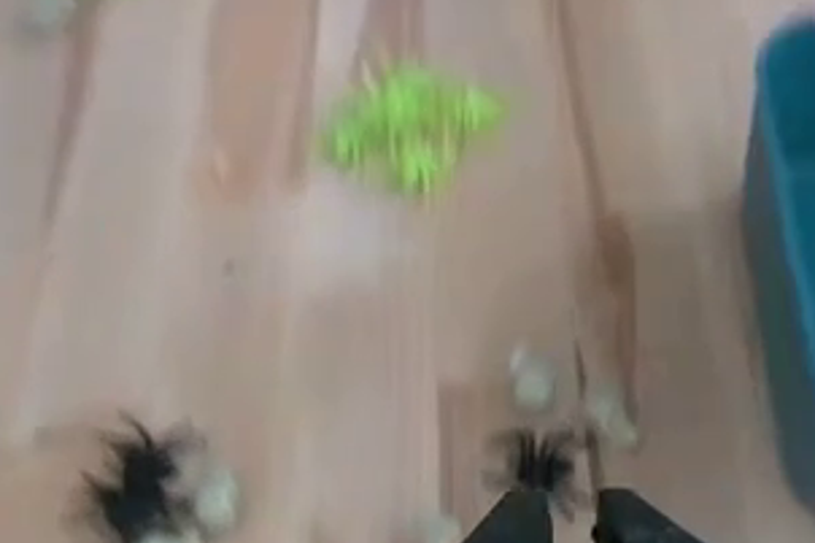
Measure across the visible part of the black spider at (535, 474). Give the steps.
Physical size ≈ 2.3 cm
Opposite edges: (492, 474), (573, 474)
Size in the image = 573 - 492 = 81 px
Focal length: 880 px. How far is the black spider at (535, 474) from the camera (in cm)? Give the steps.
Depth = focal length · physical size / size in the image = 880 · 2.3 / 81 = 25.0 cm
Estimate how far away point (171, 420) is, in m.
0.262
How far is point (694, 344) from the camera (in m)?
0.276
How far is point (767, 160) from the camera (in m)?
0.240
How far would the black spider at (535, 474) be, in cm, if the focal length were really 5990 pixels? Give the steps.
Depth = focal length · physical size / size in the image = 5990 · 2.3 / 81 = 170.1 cm
